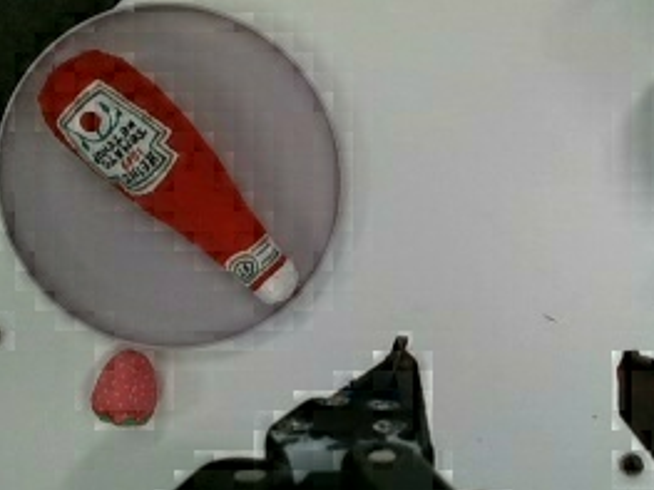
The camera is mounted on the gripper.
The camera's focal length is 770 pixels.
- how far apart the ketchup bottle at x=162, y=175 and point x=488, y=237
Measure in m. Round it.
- 0.23 m
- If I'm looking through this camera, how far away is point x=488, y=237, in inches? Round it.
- 22 in
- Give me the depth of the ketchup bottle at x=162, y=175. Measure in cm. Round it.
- 49 cm
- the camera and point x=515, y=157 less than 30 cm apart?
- No
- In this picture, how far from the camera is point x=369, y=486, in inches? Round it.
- 4 in
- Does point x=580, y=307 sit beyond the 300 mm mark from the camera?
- Yes
